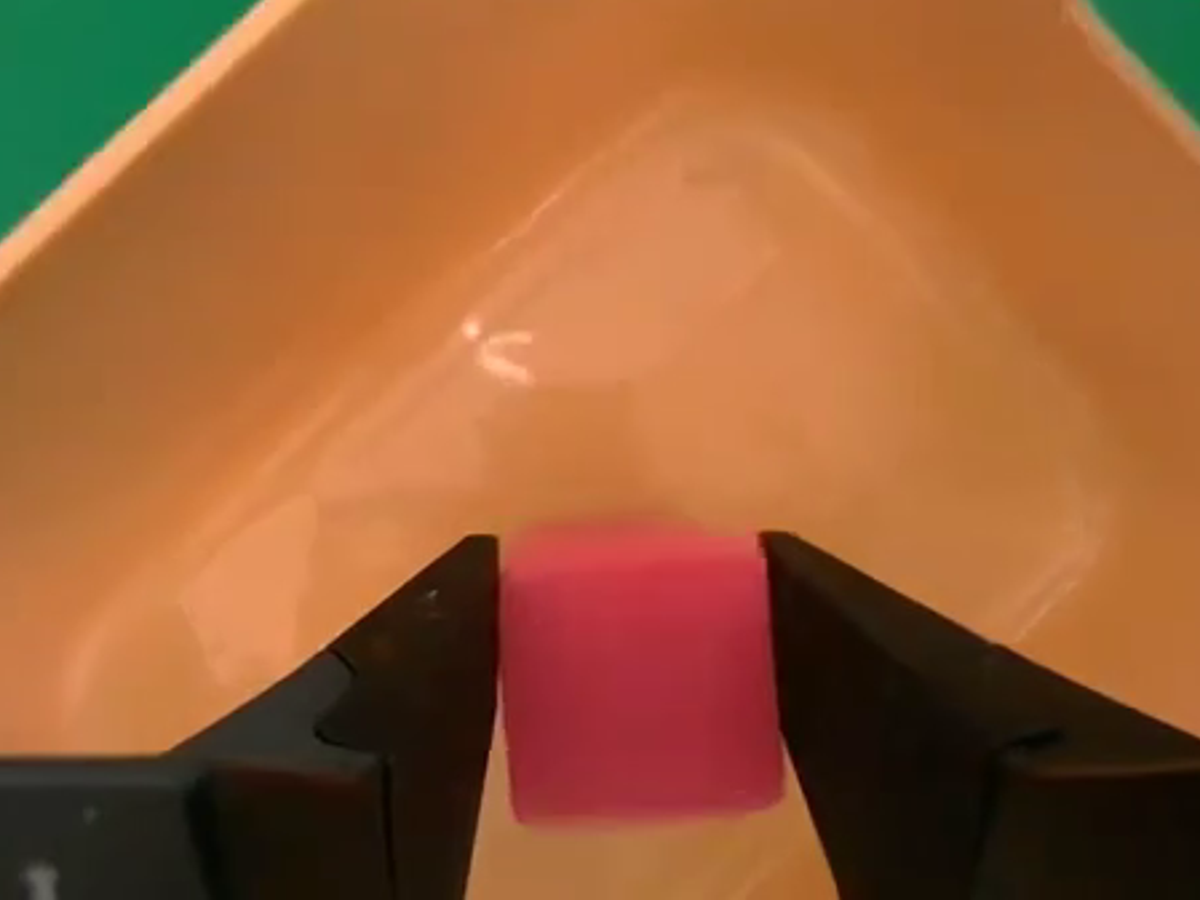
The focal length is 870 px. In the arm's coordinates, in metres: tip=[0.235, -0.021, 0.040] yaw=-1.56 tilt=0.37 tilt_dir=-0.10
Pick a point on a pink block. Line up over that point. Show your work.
Pink block: pixel (632, 674)
Where the gripper would land: (619, 578)
Offset right in the image ≈ -0.001 m
Offset up in the image ≈ -0.008 m
Image right, in the arm's axes = (cos(yaw), sin(yaw)) = (cos(-1.56), sin(-1.56)) = (0.011, -1.000)
Image up, in the arm's axes = (-sin(yaw), cos(yaw)) = (1.000, 0.011)
Move = offset right * image right + offset up * image up = -0.001 * (0.011, -1.000) + (-0.008) * (1.000, 0.011) = (-0.008, 0.001) m
New position = tip + move = (0.235, -0.021) + (-0.008, 0.001) = (0.227, -0.020) m
Length of the move = sqrt((-0.008)^2 + 0.001^2) = 0.008 m
Lined up already (within 0.02 m)? 0.008 < 0.02, so yes
